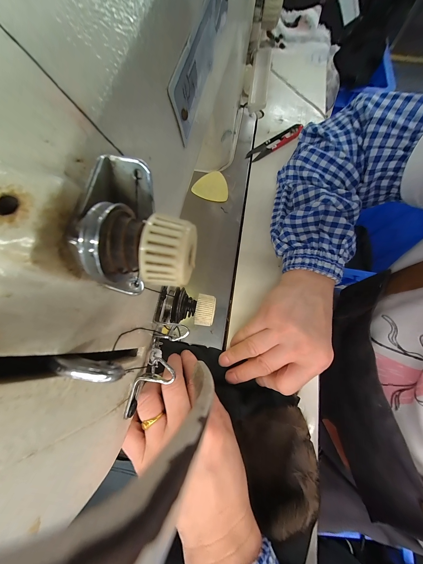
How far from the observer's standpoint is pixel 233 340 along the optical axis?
22.7cm

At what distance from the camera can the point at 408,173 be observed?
0.659 ft

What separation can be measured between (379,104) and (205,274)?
0.872 ft

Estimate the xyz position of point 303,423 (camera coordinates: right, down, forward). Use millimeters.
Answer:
(84, 130, 179)

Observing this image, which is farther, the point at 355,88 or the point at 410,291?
the point at 355,88

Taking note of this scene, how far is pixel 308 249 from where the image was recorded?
0.692 ft

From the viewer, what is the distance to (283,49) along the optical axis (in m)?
0.41

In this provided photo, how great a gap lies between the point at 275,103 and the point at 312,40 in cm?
21.7

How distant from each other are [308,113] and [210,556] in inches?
21.57

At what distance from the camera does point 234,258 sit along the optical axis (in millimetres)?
277

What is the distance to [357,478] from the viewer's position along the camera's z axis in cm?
22.9

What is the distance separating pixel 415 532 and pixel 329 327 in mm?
176

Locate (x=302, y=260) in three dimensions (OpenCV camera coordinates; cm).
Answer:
(9.7, -2.3, 20.9)

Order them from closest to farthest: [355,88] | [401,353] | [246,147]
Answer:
[401,353] < [246,147] < [355,88]

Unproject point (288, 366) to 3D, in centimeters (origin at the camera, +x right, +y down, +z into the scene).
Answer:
(7.4, 8.1, 18.7)

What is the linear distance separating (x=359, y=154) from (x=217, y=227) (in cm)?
18.5

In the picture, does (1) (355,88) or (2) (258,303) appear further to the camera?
(1) (355,88)

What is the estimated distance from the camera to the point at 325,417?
32.2cm

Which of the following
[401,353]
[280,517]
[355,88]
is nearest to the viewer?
[280,517]

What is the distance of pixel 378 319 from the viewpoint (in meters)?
0.23

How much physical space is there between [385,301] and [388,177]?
0.14m

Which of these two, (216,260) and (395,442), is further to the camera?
(216,260)

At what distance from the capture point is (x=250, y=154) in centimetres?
31.4
